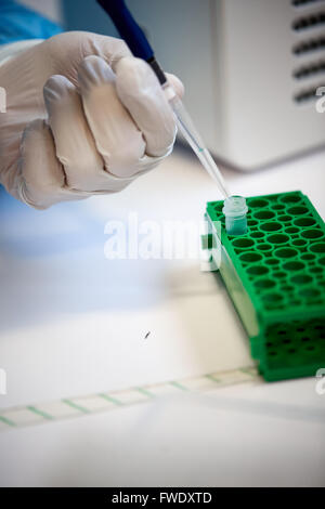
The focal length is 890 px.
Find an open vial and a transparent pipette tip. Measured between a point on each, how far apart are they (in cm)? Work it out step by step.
Open vial: at (235, 214), depth ≈ 42.2 cm
Transparent pipette tip: at (195, 140), depth ≈ 42.3 cm
Offset across the image ≈ 4.0 cm
Depth offset = 42.3 − 42.2 = 0.1 cm
Total distance = √(offset across the image² + depth offset²) = √(4.0² + 0.1²) = 4.0 cm
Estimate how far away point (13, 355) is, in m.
0.402
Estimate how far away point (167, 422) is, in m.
0.362
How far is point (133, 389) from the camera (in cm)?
37.8
